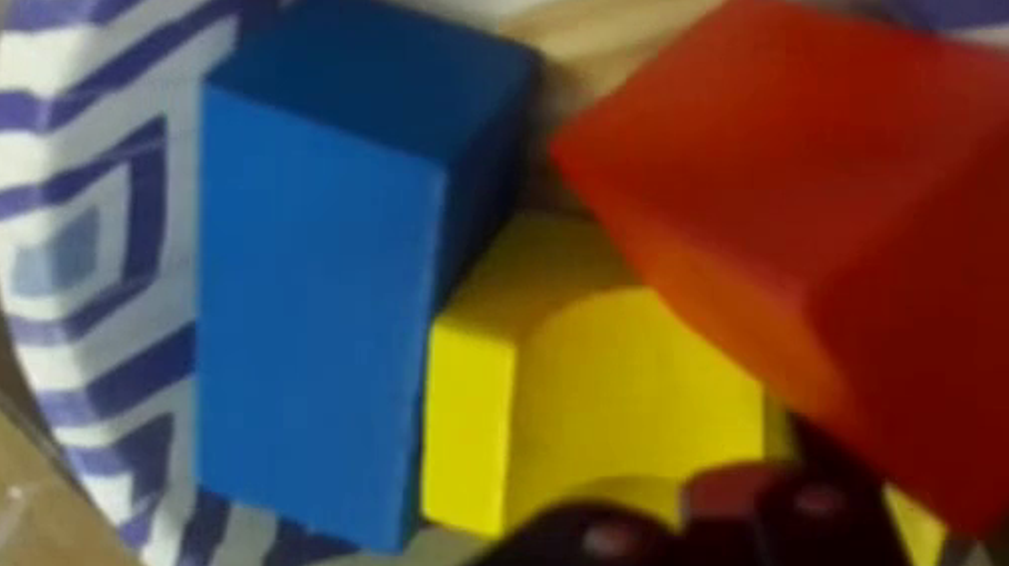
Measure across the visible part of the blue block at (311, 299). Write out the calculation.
Actual span ≈ 5.9 cm
Opposite edges: (247, 504), (403, 8)
Span in pixels = √((403 - 247)² + (504 - 8)²) = 520 px
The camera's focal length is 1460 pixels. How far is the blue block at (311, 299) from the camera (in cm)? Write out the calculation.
Depth = focal length · actual span / span in pixels = 1460 · 5.9 / 520 = 16.6 cm
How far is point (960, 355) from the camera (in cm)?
11.6
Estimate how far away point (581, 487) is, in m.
0.154
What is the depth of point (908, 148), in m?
0.115
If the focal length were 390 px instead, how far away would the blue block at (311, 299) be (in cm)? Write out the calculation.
Depth = focal length · actual span / span in pixels = 390 · 5.9 / 520 = 4.4 cm
